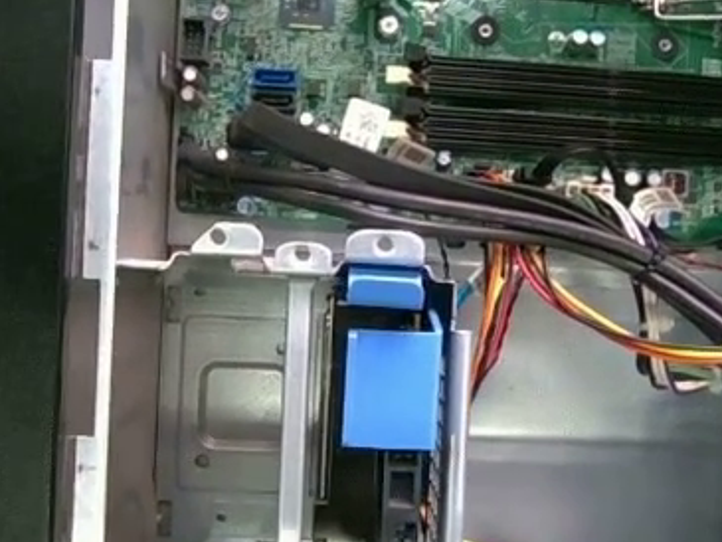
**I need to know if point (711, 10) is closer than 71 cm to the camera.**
yes

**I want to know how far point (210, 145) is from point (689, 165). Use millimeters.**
195 mm

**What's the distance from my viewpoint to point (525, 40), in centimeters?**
31.5 cm

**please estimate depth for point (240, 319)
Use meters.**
0.326 m

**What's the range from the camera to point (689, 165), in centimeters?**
31.7 cm

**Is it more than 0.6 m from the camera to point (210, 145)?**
no

